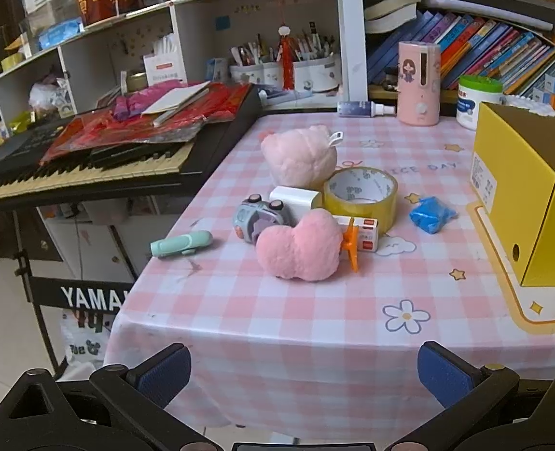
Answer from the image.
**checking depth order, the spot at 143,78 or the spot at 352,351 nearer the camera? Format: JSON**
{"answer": "spot at 352,351"}

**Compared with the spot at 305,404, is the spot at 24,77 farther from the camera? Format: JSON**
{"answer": true}

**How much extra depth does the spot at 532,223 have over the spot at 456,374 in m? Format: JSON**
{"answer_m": 0.168}

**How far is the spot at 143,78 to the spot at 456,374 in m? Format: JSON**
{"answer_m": 1.083}

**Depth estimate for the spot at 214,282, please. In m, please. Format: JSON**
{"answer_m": 0.351}

